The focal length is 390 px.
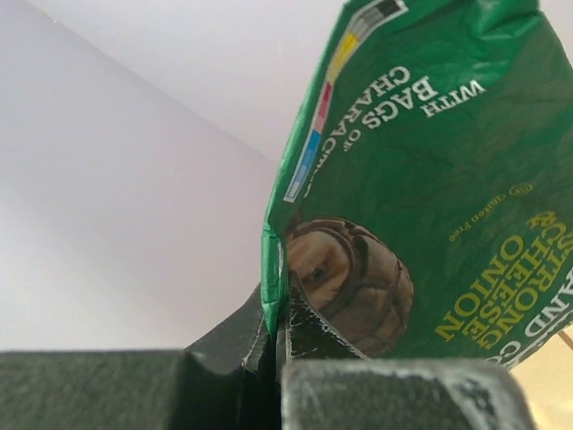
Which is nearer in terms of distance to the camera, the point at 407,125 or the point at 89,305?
the point at 407,125

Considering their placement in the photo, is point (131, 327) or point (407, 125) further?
point (131, 327)

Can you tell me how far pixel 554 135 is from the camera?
0.146 meters

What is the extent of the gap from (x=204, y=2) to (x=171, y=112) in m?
0.146

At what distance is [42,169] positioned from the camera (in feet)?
1.269

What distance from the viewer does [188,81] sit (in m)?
0.491

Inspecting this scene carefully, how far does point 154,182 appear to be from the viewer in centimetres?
45.1

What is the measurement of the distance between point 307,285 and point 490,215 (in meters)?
0.085

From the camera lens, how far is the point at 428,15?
0.115 metres

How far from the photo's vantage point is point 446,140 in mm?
141

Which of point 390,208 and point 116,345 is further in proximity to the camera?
point 116,345

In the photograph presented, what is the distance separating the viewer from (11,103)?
39.2 centimetres

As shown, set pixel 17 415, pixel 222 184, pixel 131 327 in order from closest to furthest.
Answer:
pixel 17 415 < pixel 131 327 < pixel 222 184

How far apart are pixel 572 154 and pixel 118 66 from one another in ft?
1.586

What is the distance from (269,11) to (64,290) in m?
0.336

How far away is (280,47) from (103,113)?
0.694 feet

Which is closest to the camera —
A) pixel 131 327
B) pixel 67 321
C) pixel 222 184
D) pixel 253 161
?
pixel 67 321

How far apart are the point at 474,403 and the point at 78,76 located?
0.510 m

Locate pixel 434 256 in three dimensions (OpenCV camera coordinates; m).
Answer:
(0.061, 0.017, 0.160)

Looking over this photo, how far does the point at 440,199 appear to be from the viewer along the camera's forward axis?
0.153 meters

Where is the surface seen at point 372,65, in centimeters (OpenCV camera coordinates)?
(2.7, -4.7, 12.1)

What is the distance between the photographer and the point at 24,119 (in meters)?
0.393

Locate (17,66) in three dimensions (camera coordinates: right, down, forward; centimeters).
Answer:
(-27.5, -15.2, 40.8)
